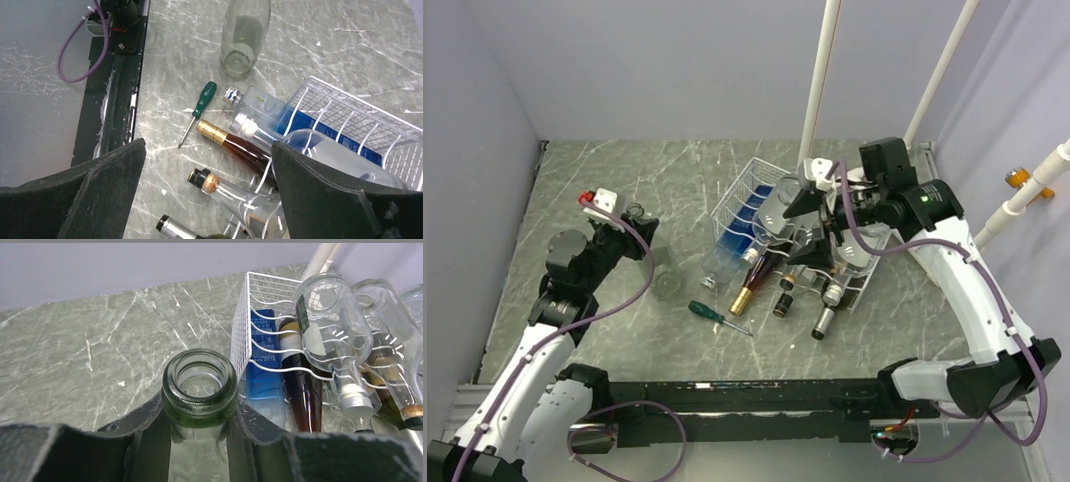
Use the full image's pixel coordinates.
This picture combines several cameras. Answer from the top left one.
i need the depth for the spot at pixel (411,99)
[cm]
Roughly 49.9 cm
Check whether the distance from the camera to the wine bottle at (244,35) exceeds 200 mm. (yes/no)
Yes
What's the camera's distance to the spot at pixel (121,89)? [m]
Roughly 0.494 m
